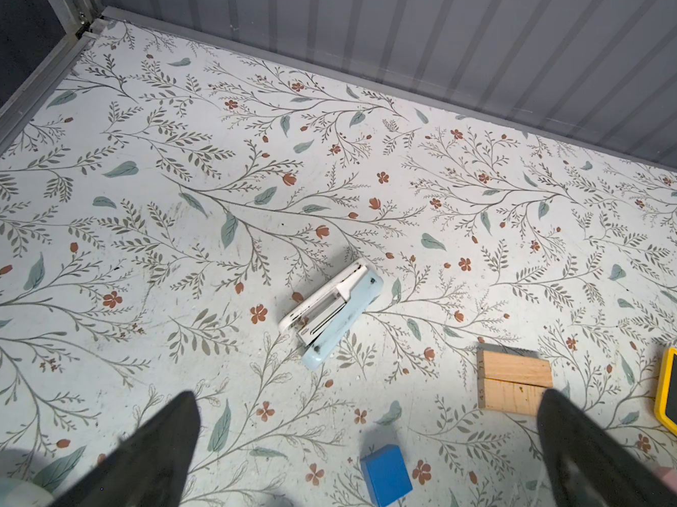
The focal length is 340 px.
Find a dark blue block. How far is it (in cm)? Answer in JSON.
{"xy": [385, 475], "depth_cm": 26.7}
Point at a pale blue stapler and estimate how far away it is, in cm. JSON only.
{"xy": [330, 313], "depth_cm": 32.2}
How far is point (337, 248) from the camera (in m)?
0.38
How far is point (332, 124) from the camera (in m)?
0.46
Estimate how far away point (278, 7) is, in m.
0.47
